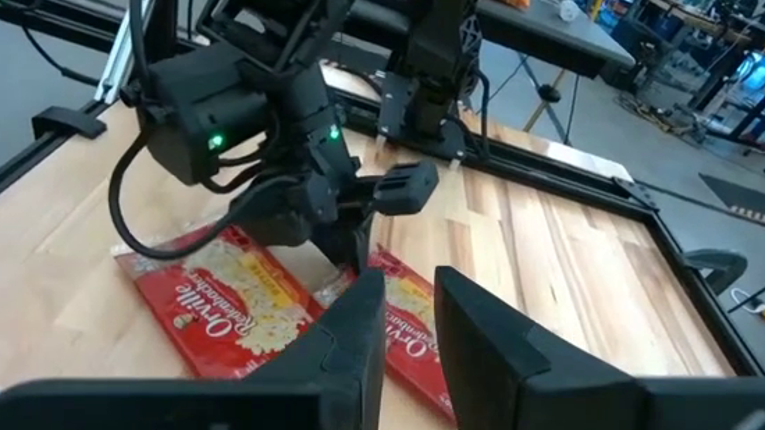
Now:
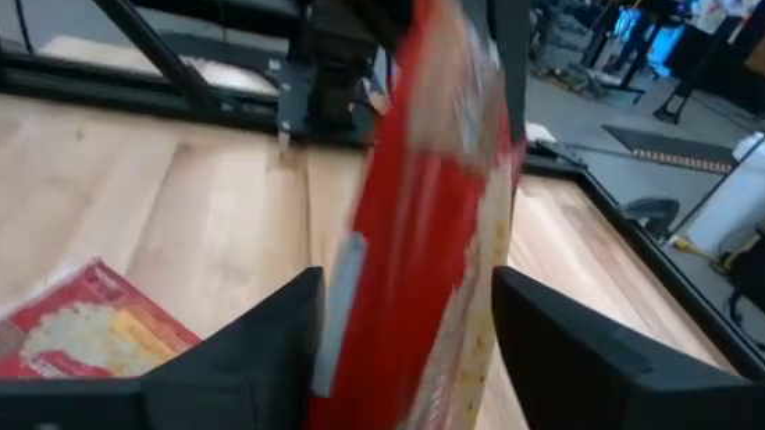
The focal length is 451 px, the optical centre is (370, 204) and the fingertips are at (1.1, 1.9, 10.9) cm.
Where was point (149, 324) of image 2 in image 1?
[265, 266]
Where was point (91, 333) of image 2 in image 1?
[227, 262]
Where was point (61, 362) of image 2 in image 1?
[209, 279]
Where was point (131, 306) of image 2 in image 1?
[254, 252]
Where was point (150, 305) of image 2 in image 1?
[267, 253]
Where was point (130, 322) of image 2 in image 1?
[253, 261]
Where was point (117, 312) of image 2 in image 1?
[244, 253]
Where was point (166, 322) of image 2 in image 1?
[277, 267]
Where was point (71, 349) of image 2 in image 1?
[215, 271]
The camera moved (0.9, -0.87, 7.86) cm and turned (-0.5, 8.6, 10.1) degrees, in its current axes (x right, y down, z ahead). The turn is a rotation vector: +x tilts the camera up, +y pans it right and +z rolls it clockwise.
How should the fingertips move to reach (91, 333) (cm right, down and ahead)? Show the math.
In image 1: (227, 262)
Lens distortion: small
Without the rotation = (227, 262) rotated by (0.5, -8.6, -10.1) degrees = (162, 293)
Parallax in x = 162 - 91 = 71 px
Pixels from centre = 162 - 370 = -208 px
Depth = (focal length * move right - pixels from centre * move ahead) / parallax = (451 * 0.9 - (-208) * 7.86) / 71 = (405.9 - (-1634.88)) / 71 = 2040.78 / 71 = 28.7 cm
Right of the camera ~ -18.0 cm
Down from the camera ~ 8.3 cm
From the fingertips = (right, down, depth) - fingertips = (-18.0, 8.3, 28.7) - (1.1, 1.9, 10.9) = (-19.1, 6.4, 17.8) cm
Between the fingers? no
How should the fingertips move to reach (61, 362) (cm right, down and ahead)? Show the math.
In image 1: (209, 279)
Lens distortion: small
Without the rotation = (209, 279) rotated by (0.5, -8.6, -10.1) degrees = (145, 315)
Parallax in x = 145 - 61 = 84 px
Pixels from centre = 145 - 370 = -225 px
Depth = (focal length * move right - pixels from centre * move ahead) / parallax = (451 * 0.9 - (-225) * 7.86) / 84 = (405.9 - (-1768.5)) / 84 = 2174.4 / 84 = 25.9 cm
Right of the camera ~ -18.0 cm
Down from the camera ~ 9.2 cm
From the fingertips = (right, down, depth) - fingertips = (-18.0, 9.2, 25.9) - (1.1, 1.9, 10.9) = (-19.1, 7.3, 15.0) cm
Between the fingers? no
